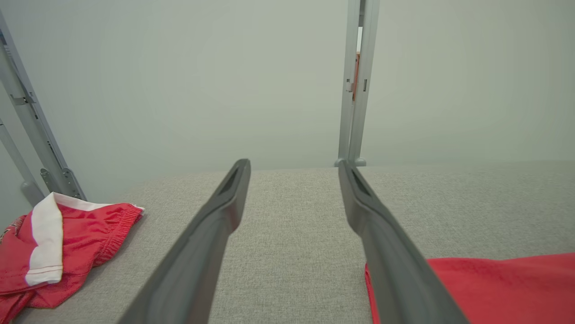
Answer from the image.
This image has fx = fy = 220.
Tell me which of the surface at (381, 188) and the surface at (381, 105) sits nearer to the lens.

That's the surface at (381, 188).

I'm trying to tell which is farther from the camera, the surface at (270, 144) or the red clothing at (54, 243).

I'd go with the surface at (270, 144).

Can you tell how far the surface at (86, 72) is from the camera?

It's roughly 621 millimetres from the lens.

